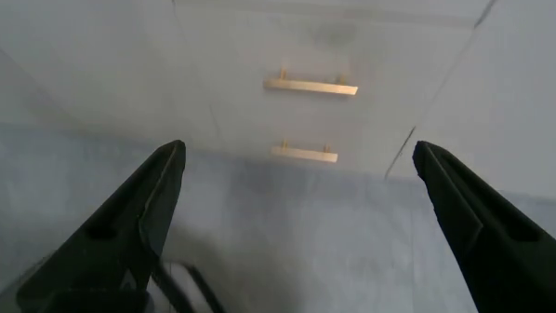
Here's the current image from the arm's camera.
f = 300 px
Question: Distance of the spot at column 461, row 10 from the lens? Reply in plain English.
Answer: The spot at column 461, row 10 is at a depth of 0.349 meters.

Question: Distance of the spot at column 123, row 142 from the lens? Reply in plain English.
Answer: The spot at column 123, row 142 is at a depth of 0.913 meters.

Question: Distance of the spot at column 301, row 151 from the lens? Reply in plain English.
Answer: The spot at column 301, row 151 is at a depth of 0.719 meters.

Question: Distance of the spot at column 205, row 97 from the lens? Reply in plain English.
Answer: The spot at column 205, row 97 is at a depth of 0.600 meters.

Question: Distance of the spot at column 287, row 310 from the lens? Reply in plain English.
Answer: The spot at column 287, row 310 is at a depth of 0.710 meters.

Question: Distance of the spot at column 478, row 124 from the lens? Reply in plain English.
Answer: The spot at column 478, row 124 is at a depth of 0.524 meters.

